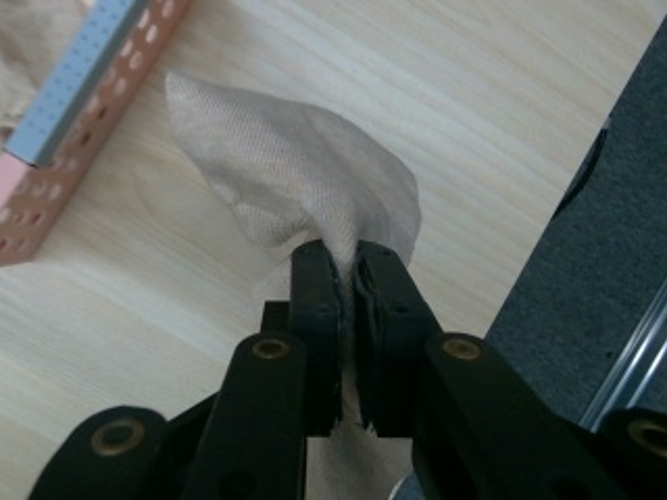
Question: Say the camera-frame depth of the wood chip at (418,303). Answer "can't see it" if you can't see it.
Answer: can't see it

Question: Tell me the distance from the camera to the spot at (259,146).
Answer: About 10.4 cm

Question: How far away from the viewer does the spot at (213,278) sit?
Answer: About 24.1 cm

